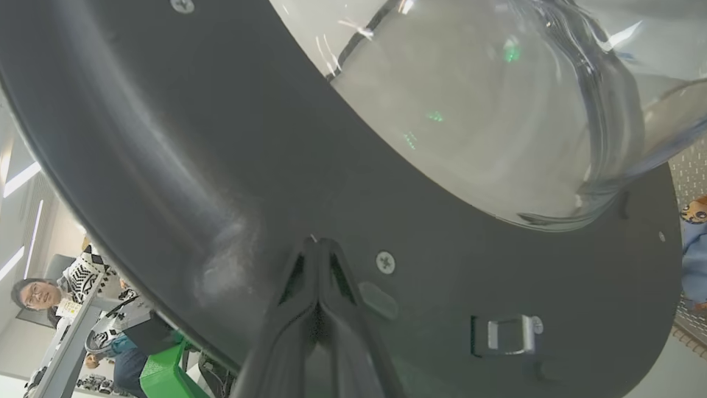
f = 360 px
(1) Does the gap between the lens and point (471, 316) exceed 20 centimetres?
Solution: no
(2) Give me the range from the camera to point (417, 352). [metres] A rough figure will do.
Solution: 0.13 metres
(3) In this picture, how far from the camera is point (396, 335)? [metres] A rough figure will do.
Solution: 0.12 metres
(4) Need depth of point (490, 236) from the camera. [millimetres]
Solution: 159 millimetres
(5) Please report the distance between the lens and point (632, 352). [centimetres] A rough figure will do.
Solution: 18 centimetres
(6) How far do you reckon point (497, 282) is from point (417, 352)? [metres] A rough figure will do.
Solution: 0.05 metres
